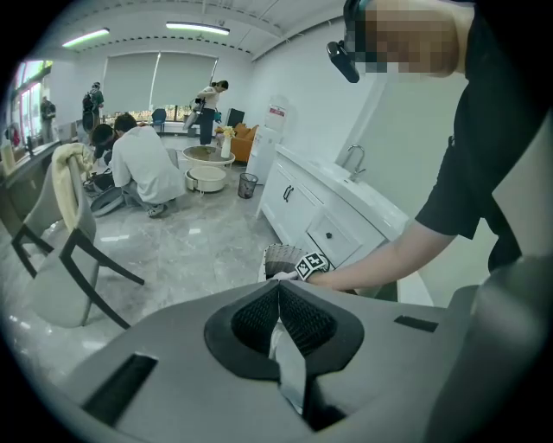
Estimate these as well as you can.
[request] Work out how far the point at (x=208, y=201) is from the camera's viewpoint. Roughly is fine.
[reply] 146 cm
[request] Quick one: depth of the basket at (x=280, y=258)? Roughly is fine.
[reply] 79 cm
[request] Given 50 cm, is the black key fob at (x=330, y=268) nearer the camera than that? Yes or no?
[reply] no black key fob visible
